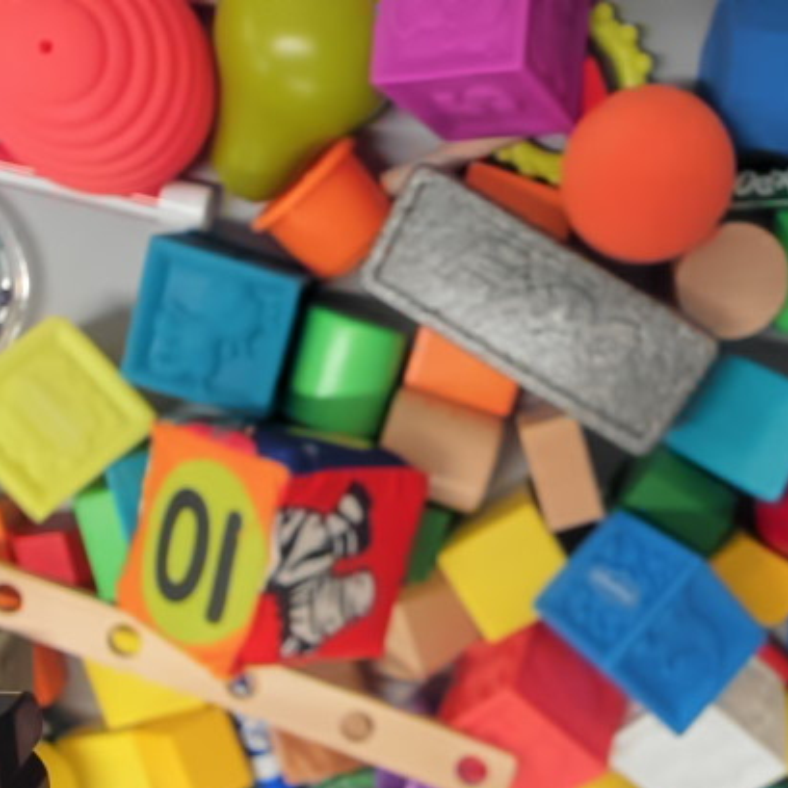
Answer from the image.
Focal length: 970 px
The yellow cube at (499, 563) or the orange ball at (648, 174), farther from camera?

My answer is the yellow cube.

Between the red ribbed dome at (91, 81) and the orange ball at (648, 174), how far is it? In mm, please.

Close to 184 mm.

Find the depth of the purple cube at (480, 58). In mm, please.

It's roughly 311 mm from the lens.

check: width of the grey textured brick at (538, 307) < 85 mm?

Yes

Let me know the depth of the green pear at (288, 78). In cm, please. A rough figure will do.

33 cm, roughly.

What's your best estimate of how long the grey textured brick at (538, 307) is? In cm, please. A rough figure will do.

I'd guess 13 cm.

